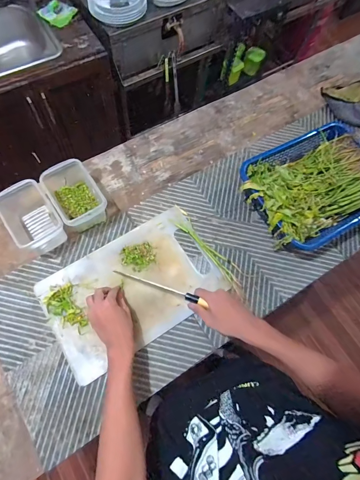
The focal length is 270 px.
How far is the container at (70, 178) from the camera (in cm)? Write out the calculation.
Edge pixels: (56, 164), (93, 226)
Actual span ≈ 17.8 cm
Span in the image = √((93 − 56)² + (226 − 164)²) = 72 px
Distance = focal length × actual span / span in the image = 270 × 17.8 / 72 = 66.8 cm
